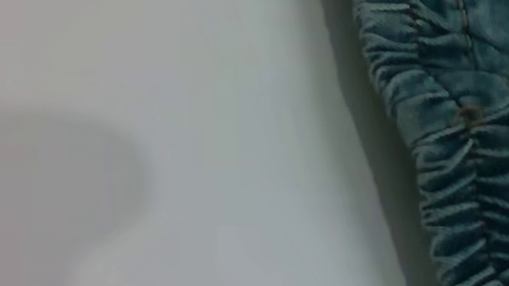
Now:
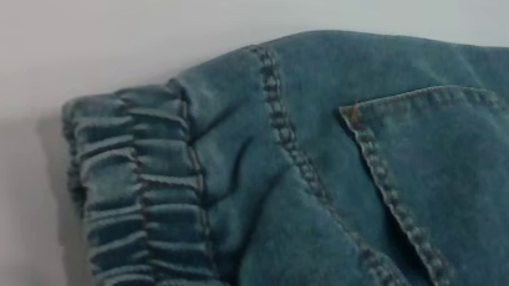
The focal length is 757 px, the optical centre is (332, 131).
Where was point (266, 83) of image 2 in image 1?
out of view
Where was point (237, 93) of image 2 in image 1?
out of view
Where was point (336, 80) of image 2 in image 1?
out of view
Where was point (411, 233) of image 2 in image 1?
out of view
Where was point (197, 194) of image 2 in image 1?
out of view
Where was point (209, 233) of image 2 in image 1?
out of view
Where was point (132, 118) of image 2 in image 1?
out of view
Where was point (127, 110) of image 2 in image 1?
out of view
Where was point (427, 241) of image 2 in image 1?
out of view
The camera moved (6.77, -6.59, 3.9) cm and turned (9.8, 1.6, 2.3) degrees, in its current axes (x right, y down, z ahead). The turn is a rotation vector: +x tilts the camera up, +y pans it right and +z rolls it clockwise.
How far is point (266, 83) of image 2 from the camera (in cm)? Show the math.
In image 1: out of view, so can't triangulate
Depth: about 31.2 cm
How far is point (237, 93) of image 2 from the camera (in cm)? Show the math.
In image 1: out of view, so can't triangulate
Depth: about 29.9 cm
